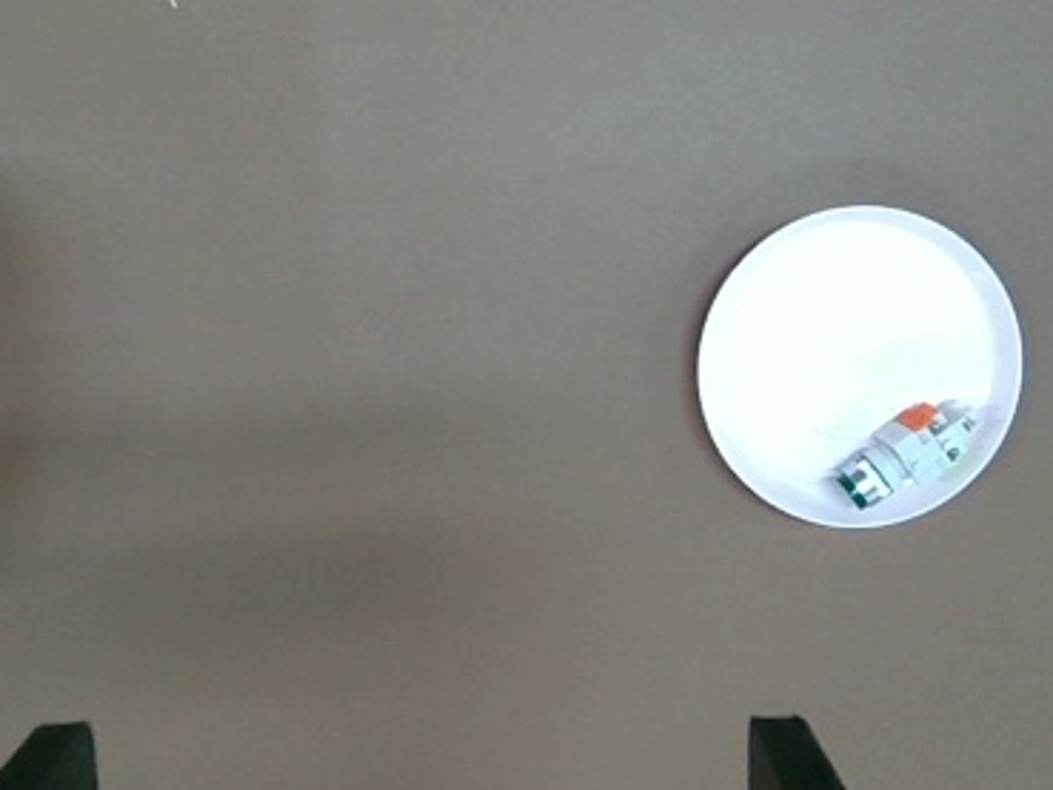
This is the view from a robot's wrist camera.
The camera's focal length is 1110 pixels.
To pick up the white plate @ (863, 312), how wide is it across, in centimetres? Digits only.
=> 18.4
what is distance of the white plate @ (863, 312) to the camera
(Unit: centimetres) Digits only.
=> 63.4
